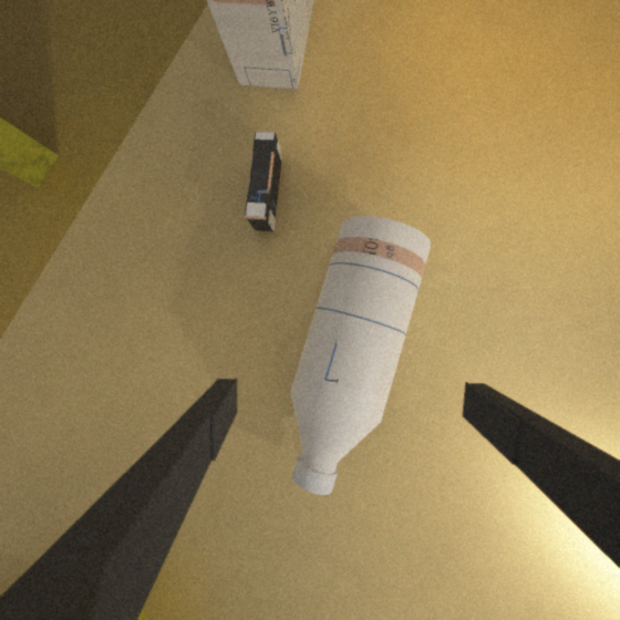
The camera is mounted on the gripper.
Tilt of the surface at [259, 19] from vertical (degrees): 0
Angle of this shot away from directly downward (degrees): 8
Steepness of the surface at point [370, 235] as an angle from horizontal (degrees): 18
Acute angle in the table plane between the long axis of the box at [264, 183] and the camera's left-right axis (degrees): 84
